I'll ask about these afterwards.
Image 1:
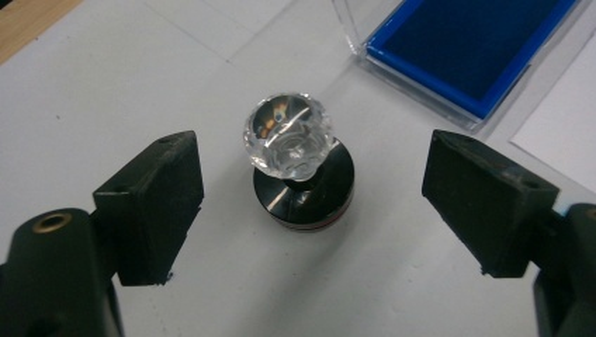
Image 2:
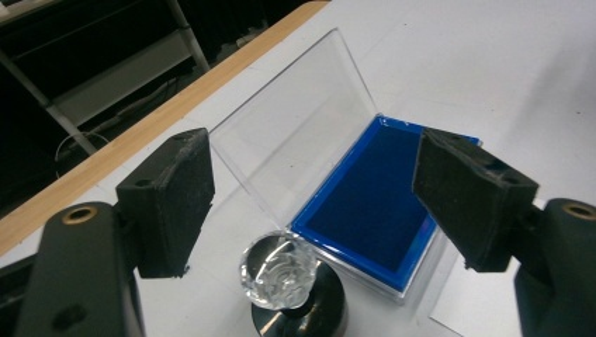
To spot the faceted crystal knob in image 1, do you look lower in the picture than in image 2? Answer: no
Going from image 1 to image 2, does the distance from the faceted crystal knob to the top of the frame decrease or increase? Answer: increase
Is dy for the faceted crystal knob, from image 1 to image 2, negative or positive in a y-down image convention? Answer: positive
